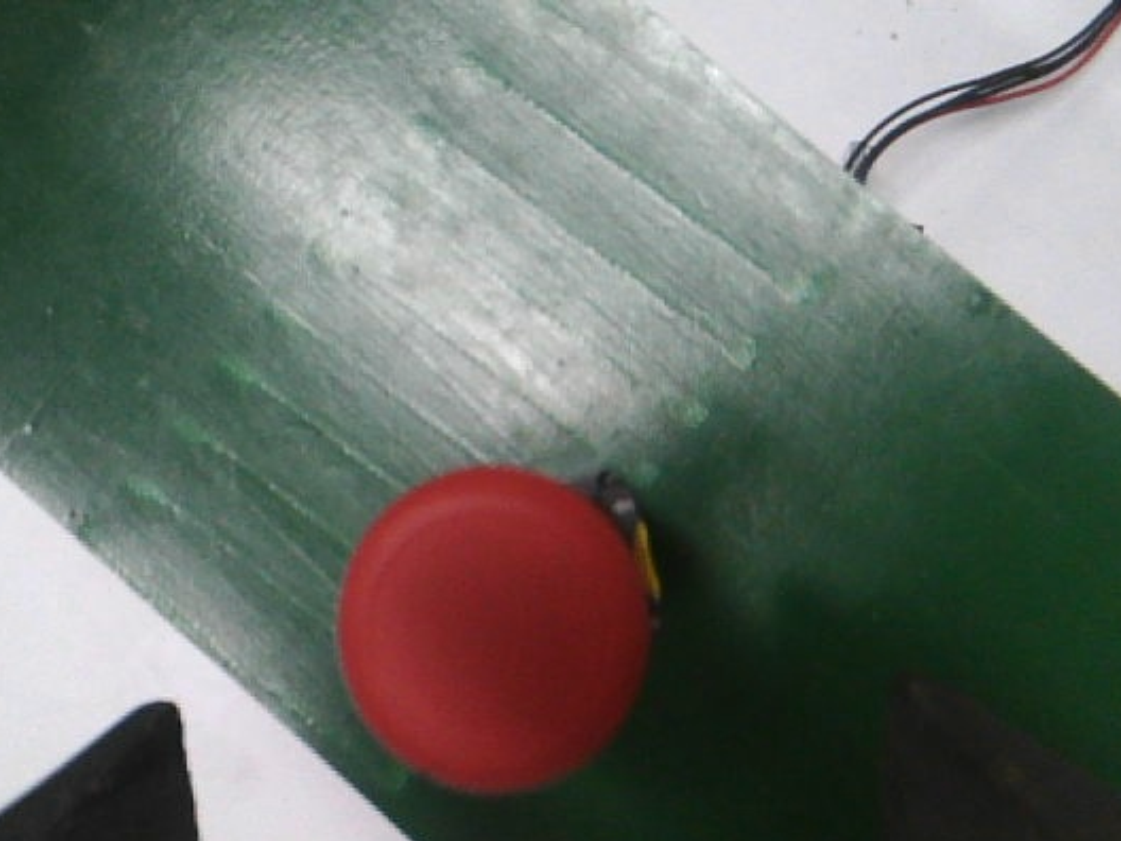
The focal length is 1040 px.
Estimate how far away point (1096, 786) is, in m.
0.089
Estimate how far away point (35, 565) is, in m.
0.275
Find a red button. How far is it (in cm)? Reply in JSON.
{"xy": [493, 606], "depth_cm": 12.2}
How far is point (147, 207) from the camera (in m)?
0.196
